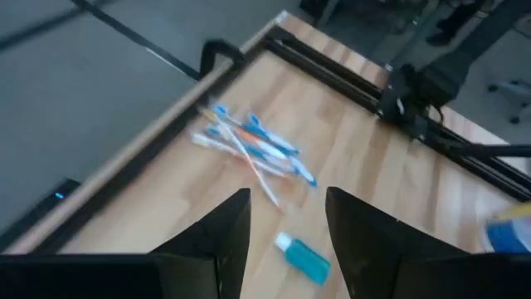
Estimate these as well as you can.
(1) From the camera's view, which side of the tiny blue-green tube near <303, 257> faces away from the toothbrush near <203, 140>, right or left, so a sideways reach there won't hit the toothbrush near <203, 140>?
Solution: right
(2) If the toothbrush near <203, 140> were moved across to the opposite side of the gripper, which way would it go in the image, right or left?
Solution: right
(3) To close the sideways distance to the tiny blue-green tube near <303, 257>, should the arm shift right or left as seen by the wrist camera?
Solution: right
